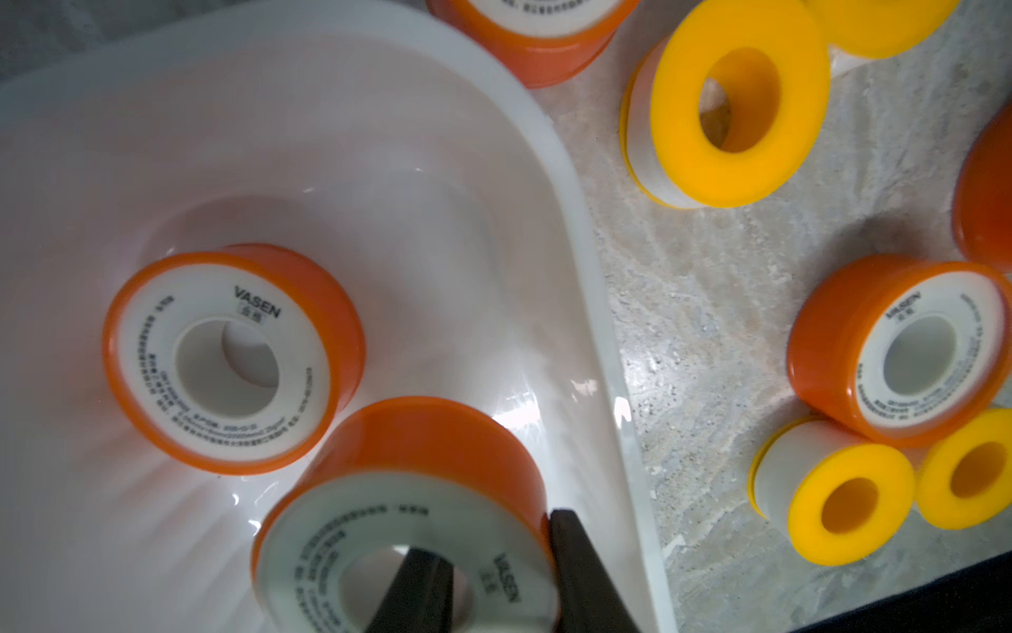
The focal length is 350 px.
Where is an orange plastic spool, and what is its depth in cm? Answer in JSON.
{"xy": [901, 335], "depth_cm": 14.8}
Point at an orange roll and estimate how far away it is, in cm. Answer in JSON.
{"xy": [419, 476], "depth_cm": 6.7}
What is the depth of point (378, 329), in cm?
13.9
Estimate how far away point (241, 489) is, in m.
0.150
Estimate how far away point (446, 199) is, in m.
0.130
